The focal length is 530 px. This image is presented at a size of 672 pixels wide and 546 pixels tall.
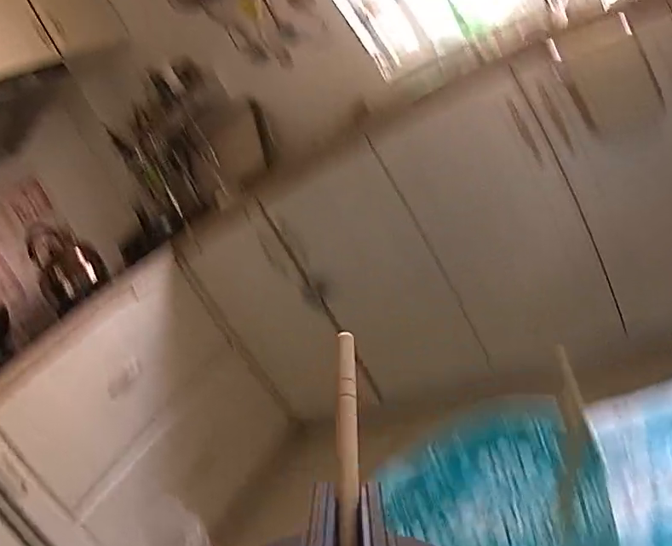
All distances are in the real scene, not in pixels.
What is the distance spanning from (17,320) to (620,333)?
6.171 feet

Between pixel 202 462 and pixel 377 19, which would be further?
pixel 377 19

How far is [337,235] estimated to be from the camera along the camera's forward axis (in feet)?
4.41

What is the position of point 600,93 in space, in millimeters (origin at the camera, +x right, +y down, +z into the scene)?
(465, -344, 822)

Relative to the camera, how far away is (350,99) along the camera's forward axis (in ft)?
5.67

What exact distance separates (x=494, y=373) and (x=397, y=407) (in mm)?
338

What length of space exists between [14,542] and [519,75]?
128.4 cm

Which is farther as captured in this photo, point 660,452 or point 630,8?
point 630,8

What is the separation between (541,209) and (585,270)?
0.17m

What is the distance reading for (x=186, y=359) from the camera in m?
1.50

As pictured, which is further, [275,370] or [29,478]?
[275,370]

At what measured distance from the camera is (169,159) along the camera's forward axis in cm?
196.4

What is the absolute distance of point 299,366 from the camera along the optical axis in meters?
1.60

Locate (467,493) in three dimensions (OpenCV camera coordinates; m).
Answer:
(0.068, 0.112, 0.248)

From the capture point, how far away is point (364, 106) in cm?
172.0

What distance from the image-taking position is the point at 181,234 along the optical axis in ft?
5.66

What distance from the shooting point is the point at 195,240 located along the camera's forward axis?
5.076ft
